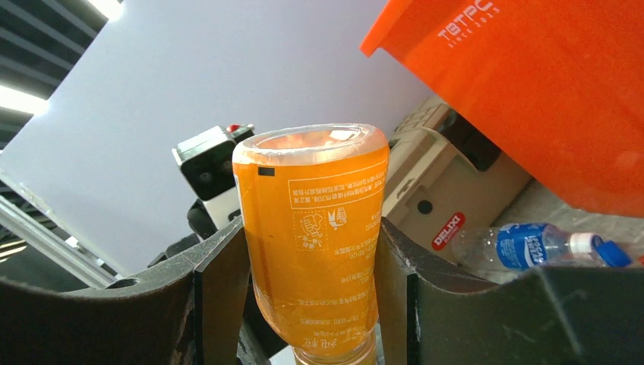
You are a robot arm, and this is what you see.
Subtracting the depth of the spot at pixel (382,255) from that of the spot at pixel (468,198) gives 45.1cm.
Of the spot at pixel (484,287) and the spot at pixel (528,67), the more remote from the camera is the spot at pixel (528,67).
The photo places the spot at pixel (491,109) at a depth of 39.3cm.
